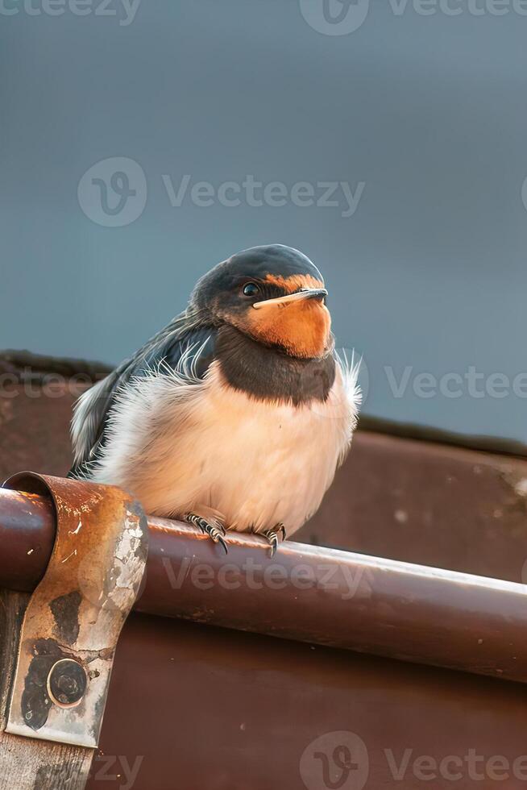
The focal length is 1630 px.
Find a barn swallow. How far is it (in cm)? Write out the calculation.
Pixel: (229, 404)
Endpoints: (142, 503), (325, 290)
Size in the image = sqrt((325 - 142)**2 + (503 - 290)**2) = 281 px
Physical size ~ 7.0 cm
Depth = focal length * physical size / size in the image = 1630 * 7.0 / 281 = 40.6 cm
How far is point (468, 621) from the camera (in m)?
0.291
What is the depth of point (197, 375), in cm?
40.8
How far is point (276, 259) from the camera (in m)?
0.409
